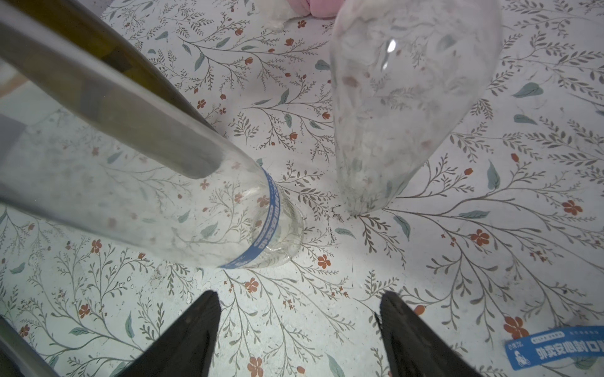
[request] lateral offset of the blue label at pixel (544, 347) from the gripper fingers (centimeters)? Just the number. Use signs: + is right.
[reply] +21.6
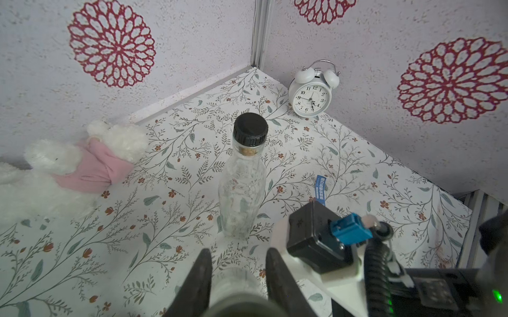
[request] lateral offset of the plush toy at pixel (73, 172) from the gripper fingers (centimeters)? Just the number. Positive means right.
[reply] -26.7
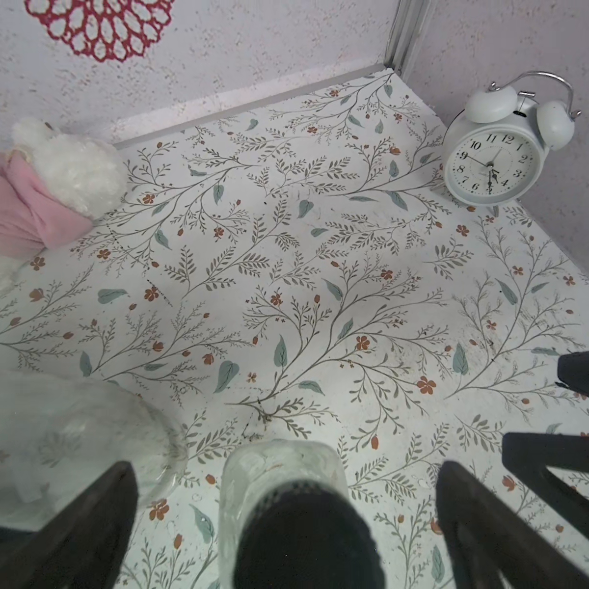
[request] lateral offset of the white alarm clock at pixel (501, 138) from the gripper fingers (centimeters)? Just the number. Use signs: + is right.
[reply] +23.7
